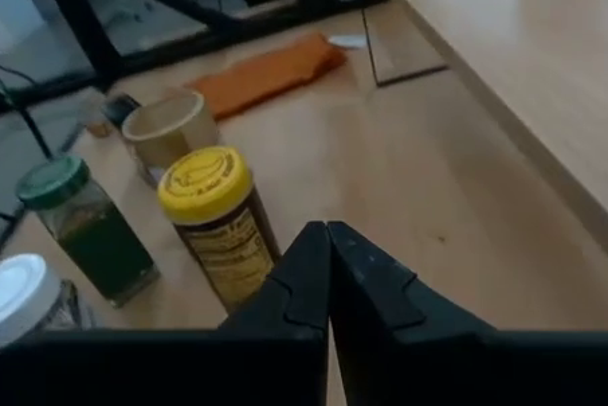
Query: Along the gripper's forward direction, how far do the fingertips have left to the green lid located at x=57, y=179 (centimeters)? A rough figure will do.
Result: 15 cm
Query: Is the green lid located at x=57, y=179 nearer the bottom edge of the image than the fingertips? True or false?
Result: False
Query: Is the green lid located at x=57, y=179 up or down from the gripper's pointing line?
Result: Down
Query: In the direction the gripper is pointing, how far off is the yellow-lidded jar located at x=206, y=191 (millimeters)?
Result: 99 mm
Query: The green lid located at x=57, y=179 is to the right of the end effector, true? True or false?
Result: False
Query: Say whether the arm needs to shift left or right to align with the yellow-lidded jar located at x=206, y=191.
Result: Left
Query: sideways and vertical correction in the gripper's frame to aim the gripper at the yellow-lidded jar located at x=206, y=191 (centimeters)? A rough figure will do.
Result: Left 5 cm, then down 3 cm
